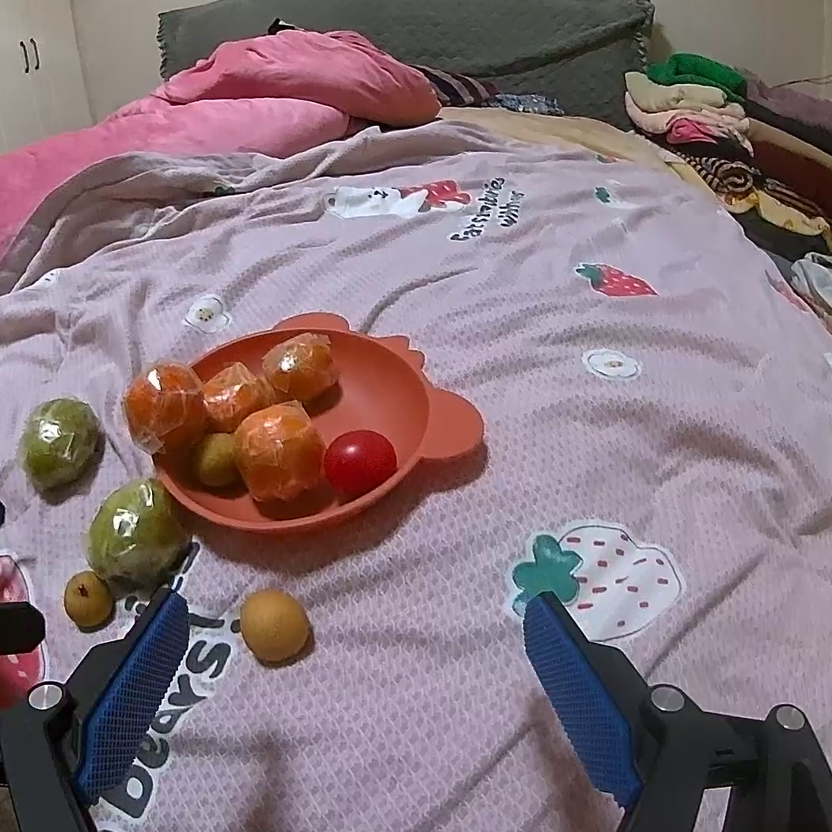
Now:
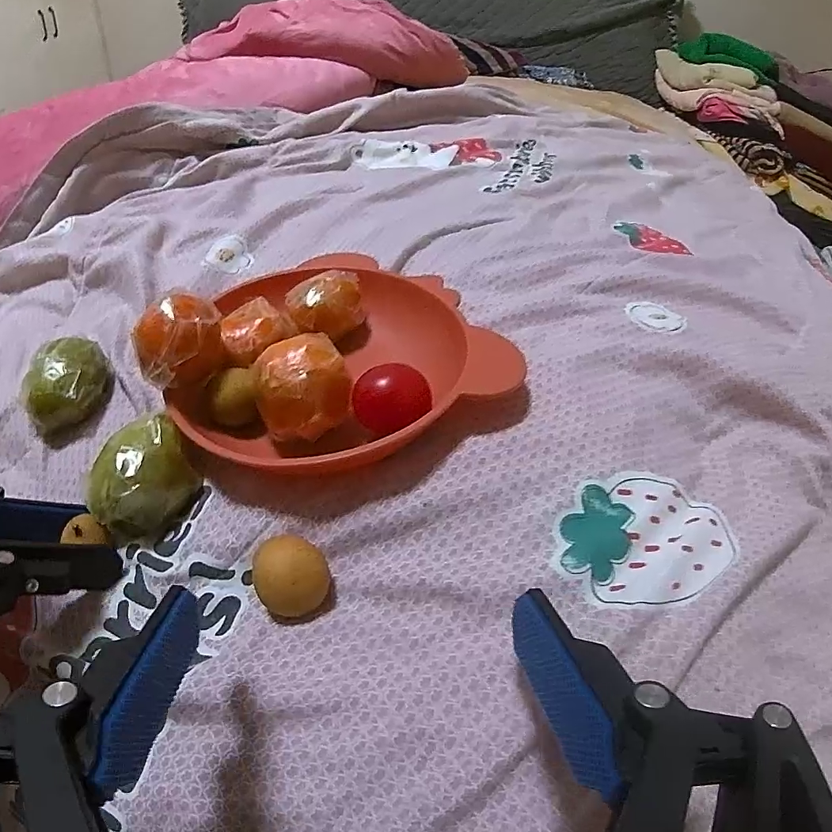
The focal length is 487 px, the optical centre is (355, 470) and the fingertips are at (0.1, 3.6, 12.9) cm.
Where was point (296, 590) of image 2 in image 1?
[279, 639]
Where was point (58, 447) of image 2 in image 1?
[55, 503]
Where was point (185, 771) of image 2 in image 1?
[188, 797]
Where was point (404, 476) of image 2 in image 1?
[372, 533]
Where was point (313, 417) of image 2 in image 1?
[289, 481]
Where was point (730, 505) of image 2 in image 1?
[679, 543]
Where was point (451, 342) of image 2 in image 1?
[415, 404]
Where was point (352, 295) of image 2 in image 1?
[324, 359]
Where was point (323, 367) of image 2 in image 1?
[297, 436]
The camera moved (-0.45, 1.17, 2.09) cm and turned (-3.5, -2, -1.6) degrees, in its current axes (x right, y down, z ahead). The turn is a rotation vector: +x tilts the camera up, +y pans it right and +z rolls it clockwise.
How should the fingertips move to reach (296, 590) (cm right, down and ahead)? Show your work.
Match in image 1: (279, 639)
Lens distortion: too large to triangulate
Depth ~ 14.7 cm
Right of the camera = (x - centre x) * depth / focal length = (296 - 355) * 14.7 / 487 = -1.8 cm
Down from the camera = (y - centre y) * depth / focal length = (590 - 470) * 14.7 / 487 = 3.6 cm
From the fingertips = (right, down, depth) - fingertips = (-1.8, 3.6, 14.7) - (0.1, 3.6, 12.9) = (-1.9, 0.0, 1.8) cm
Between the fingers? no
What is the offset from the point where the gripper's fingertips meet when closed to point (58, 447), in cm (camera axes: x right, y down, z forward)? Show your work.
Match in image 1: (55, 503)
Lens distortion: too large to triangulate
Depth ~ 21.1 cm
Right of the camera ~ -14.9 cm
Down from the camera ~ -1.1 cm
From the fingertips = (right, down, depth) - fingertips = (-14.9, -1.1, 21.1) - (0.1, 3.6, 12.9) = (-15.0, -4.7, 8.2) cm
Between the fingers? no
